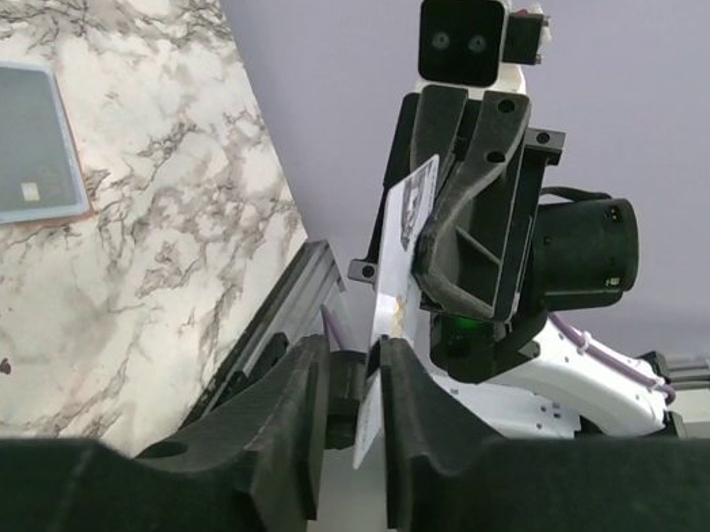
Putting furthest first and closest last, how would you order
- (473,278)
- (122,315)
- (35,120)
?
(122,315) → (35,120) → (473,278)

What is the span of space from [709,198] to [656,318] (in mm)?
189

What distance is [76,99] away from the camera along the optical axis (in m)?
0.411

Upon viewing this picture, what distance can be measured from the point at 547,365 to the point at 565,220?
13.2cm

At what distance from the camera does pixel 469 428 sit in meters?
0.081

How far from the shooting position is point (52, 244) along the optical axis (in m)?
0.370

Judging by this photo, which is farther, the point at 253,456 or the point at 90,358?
the point at 90,358

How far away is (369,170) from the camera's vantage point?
2.362 ft

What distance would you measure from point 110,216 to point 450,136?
0.996 feet

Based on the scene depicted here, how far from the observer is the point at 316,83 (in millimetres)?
672

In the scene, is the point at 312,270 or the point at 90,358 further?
the point at 312,270

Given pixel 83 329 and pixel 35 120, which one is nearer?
pixel 35 120

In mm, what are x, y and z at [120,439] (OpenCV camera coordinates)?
(-174, 129, 397)

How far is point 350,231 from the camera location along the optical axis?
0.780 meters

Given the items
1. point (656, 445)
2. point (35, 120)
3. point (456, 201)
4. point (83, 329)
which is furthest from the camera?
point (83, 329)

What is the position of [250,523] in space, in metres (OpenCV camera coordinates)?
(-0.013, 0.032, 0.065)

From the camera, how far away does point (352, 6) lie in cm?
61.5

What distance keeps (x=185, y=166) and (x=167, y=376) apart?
20.3cm

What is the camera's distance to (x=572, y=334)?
15.97 inches

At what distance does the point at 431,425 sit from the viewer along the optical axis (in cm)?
8.2

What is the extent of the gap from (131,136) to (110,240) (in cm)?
9.9

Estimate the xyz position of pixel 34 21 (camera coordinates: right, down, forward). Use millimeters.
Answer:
(-225, -172, 386)

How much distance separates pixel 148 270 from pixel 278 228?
0.820ft
